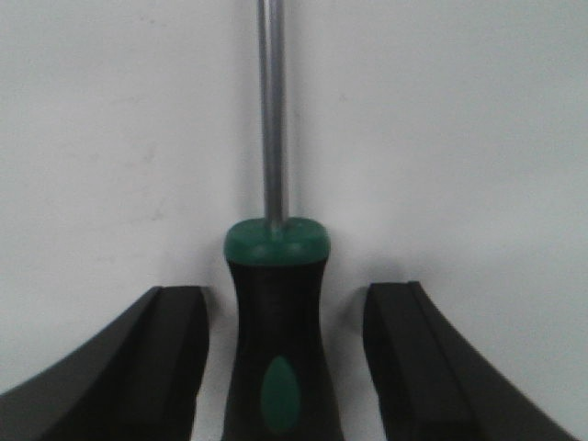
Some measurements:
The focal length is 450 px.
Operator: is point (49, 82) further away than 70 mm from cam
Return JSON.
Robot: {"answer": true}
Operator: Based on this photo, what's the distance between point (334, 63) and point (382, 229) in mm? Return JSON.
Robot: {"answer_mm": 45}
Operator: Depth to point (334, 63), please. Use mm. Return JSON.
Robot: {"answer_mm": 115}
